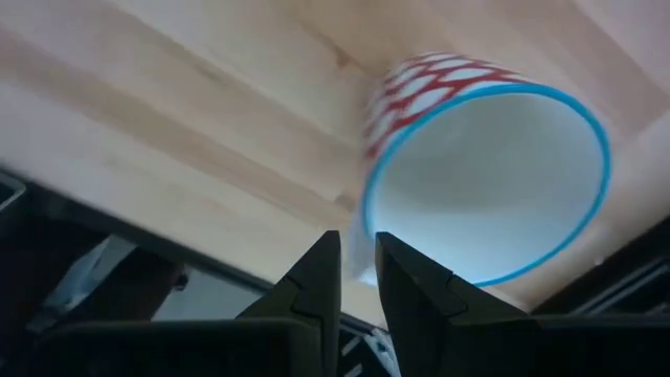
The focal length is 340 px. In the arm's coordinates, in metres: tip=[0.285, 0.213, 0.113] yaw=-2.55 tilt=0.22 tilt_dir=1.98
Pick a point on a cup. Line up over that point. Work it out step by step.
Cup: at (443, 136)
Where the gripper would land: (358, 111)
Error right in the picture ≈ 0.047 m
Error up in the picture ≈ -0.005 m
Picture right, in the arm's axes = (cos(yaw), sin(yaw)) = (cos(-2.55), sin(-2.55)) = (-0.830, -0.558)
Picture up, in the arm's axes = (-sin(yaw), cos(yaw)) = (0.558, -0.830)
Move = error right · picture right + error up · picture up = 0.047 · (-0.830, -0.558) + (-0.005) · (0.558, -0.830) = (-0.042, -0.022) m
New position = tip + move = (0.285, 0.213) + (-0.042, -0.022) = (0.243, 0.191) m
Length of the move = √((-0.042)² + (-0.022)²) = 0.047 m
Lined up before moving (within 0.02 m)? 0.047 ≥ 0.02, so no
